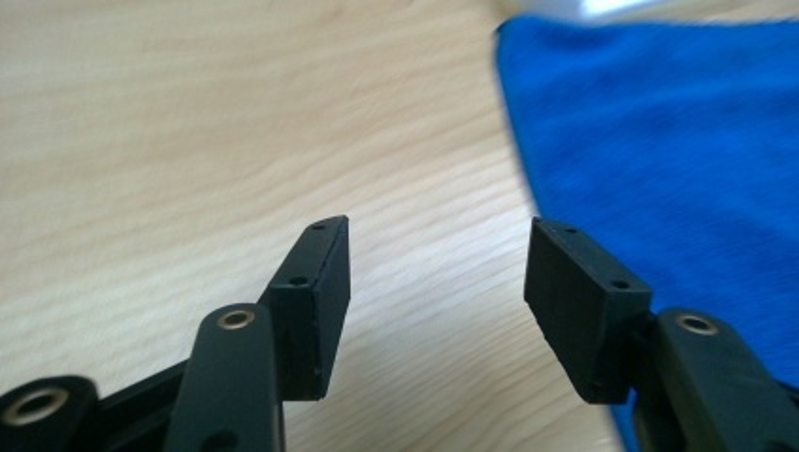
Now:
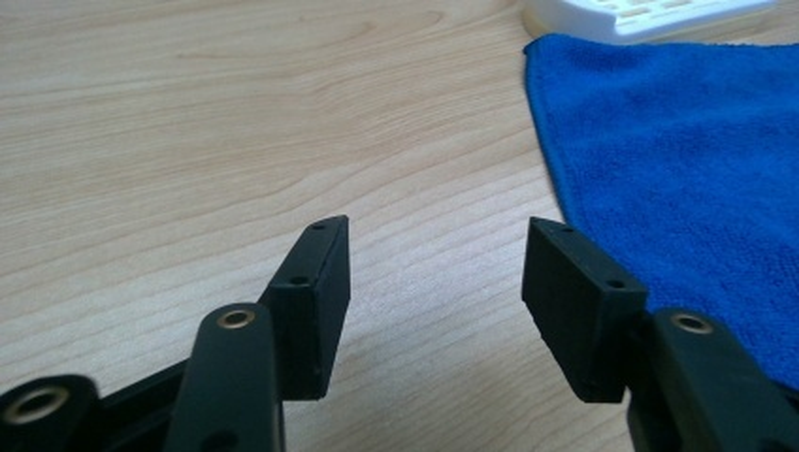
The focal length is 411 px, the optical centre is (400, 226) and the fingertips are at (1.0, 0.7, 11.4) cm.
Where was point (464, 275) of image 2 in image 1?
[444, 263]
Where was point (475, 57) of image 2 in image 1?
[445, 39]
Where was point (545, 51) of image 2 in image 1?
[515, 32]
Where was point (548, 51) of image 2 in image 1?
[518, 32]
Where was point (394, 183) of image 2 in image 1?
[363, 167]
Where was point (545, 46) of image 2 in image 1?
[514, 28]
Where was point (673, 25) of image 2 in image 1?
[644, 2]
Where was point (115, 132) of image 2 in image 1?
[80, 121]
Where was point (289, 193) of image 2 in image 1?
[256, 178]
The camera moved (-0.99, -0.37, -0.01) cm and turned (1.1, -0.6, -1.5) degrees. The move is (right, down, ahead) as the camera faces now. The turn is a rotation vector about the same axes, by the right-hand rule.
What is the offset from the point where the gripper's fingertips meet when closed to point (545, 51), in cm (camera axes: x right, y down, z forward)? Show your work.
Match in image 1: (515, 32)
Lens distortion: small
Corrected for the turn = (515, 32) rotated by (-1.1, 0.6, 1.5) degrees = (524, 44)
Shift in x = 524 − 545 = -21 px
Pixels from centre = 524 − 400 = 124 px
Depth = (focal length × move right − pixels from centre × move ahead) ÷ shift = (411 × (-0.99) − 124 × (-0.01)) ÷ (-21) = (-406.89 − (-1.24)) ÷ (-21) = -405.65 ÷ (-21) = 19.3 cm
Right of the camera = (x − centre x) × depth ÷ focal length = (545 − 400) × 19.3 ÷ 411 = 6.8 cm
Down from the camera = (y − centre y) × depth ÷ focal length = (51 − 226) × 19.3 ÷ 411 = -8.2 cm
Offset = (right, down, depth) − fingertips = (6.8, -8.2, 19.3) − (1.0, 0.7, 11.4) = (5.8, -8.9, 7.9) cm
Between the fingers? no
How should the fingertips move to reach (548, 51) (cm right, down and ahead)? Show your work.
Match in image 1: (518, 32)
Lens distortion: small
Corrected for the turn = (518, 32) rotated by (-1.1, 0.6, 1.5) degrees = (527, 44)
Shift in x = 527 − 548 = -21 px
Pixels from centre = 527 − 400 = 127 px
Depth = (focal length × move right − pixels from centre × move ahead) ÷ shift = (411 × (-0.99) − 127 × (-0.01)) ÷ (-21) = (-406.89 − (-1.27)) ÷ (-21) = -405.62 ÷ (-21) = 19.3 cm
Right of the camera = (x − centre x) × depth ÷ focal length = (548 − 400) × 19.3 ÷ 411 = 6.9 cm
Down from the camera = (y − centre y) × depth ÷ focal length = (51 − 226) × 19.3 ÷ 411 = -8.2 cm
Offset = (right, down, depth) − fingertips = (6.9, -8.2, 19.3) − (1.0, 0.7, 11.4) = (5.9, -8.9, 7.9) cm
Between the fingers? no
